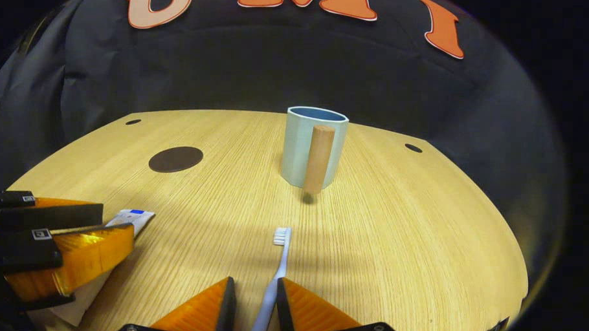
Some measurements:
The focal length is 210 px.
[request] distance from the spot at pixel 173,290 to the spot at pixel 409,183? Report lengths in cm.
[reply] I'd say 36.9 cm.
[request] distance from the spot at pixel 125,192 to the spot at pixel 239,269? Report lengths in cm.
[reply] I'd say 20.4 cm.
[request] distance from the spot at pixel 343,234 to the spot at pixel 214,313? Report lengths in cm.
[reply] I'd say 15.3 cm.
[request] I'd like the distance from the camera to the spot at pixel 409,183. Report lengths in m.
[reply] It's 0.320 m away.
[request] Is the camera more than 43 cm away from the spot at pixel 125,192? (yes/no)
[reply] No.
